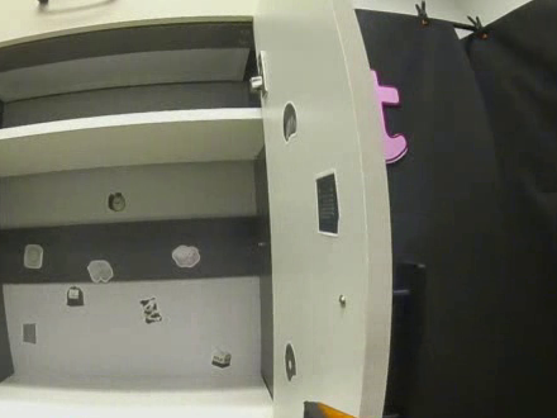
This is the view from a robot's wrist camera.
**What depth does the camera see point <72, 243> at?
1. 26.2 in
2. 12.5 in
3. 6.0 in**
1.

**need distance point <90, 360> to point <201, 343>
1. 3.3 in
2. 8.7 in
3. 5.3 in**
2.

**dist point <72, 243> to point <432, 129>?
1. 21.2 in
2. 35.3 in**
2.

